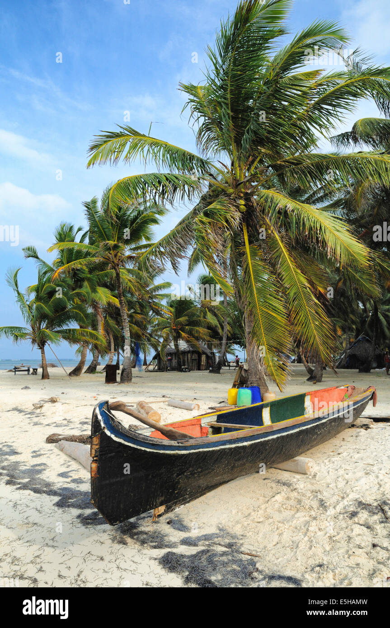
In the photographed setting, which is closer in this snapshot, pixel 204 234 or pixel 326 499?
pixel 326 499

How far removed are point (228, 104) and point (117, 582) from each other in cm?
855

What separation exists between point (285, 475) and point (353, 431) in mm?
2701

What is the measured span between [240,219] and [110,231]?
7822mm

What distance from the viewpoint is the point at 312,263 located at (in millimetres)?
9656

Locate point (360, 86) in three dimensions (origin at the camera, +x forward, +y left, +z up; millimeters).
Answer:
(7242, -3475, 4771)

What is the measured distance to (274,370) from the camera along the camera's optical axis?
652cm

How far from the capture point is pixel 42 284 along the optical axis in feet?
56.3

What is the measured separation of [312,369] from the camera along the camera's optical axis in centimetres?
1677

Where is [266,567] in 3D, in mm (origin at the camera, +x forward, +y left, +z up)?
(2654, -550, -1950)

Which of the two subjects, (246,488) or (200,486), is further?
(246,488)

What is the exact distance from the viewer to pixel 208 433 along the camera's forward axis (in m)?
4.89

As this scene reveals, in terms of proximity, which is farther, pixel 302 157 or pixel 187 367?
pixel 187 367

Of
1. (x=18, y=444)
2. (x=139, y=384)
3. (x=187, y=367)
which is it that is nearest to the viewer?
(x=18, y=444)

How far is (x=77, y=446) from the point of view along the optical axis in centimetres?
524

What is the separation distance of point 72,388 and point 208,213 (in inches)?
334

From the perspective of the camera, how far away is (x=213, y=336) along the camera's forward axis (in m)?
28.4

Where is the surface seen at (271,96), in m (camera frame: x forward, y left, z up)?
(7.28, -1.62, 4.61)

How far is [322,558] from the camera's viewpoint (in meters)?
2.72

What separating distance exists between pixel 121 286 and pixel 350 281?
9.45 m

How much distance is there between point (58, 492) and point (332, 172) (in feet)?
26.2

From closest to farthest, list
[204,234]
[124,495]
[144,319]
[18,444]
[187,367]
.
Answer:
[124,495]
[18,444]
[204,234]
[144,319]
[187,367]

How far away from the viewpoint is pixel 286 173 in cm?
838
